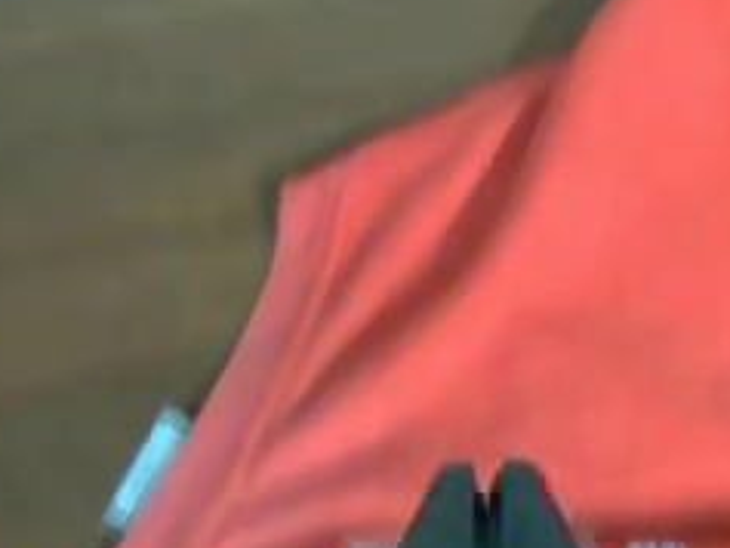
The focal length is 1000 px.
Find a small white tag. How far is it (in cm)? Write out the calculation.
Location: (149, 466)
Edge pixels: (113, 526), (180, 416)
Apparent size = √((180 − 113)² + (526 − 416)²) = 129 px
Actual size ≈ 3.9 cm
Distance = focal length × actual size ÷ apparent size = 1000 × 3.9 ÷ 129 = 30.2 cm
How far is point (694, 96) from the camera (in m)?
0.372
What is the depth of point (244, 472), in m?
0.321
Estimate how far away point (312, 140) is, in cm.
36.5
